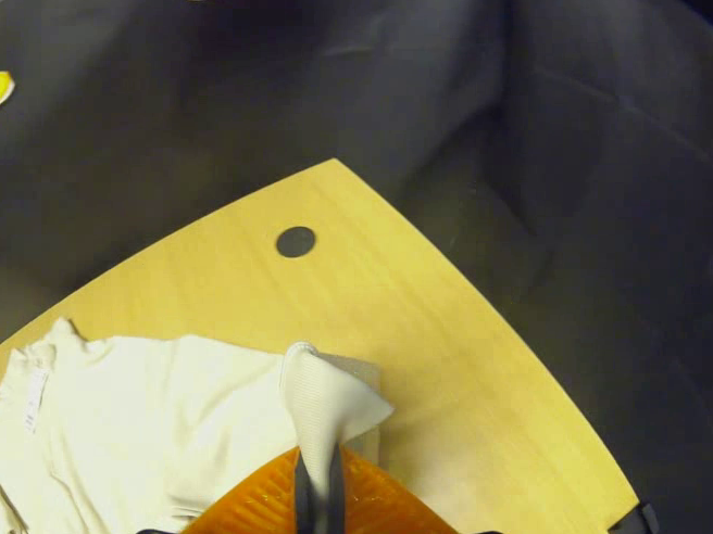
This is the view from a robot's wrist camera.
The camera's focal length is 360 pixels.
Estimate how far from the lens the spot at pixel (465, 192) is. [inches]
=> 32.4 in
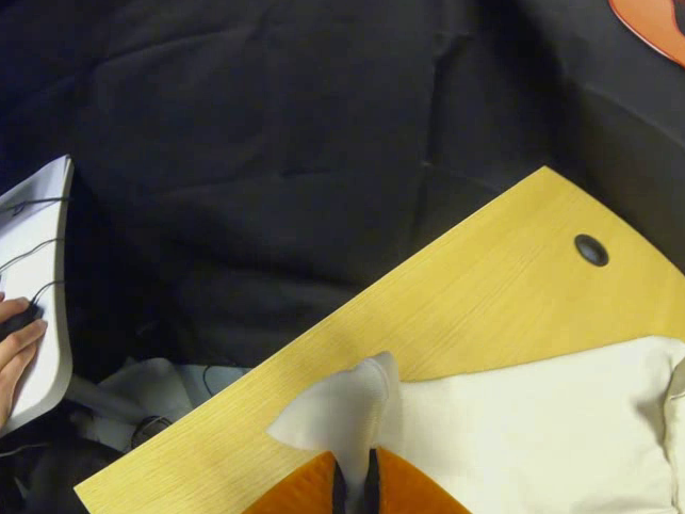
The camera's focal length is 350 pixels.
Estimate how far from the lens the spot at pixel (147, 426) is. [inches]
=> 37.6 in
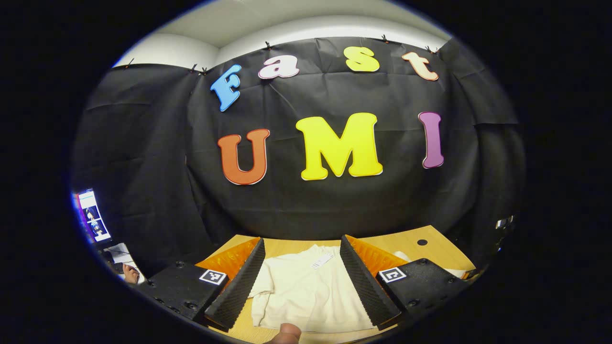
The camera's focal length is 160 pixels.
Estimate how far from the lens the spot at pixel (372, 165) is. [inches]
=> 23.0 in
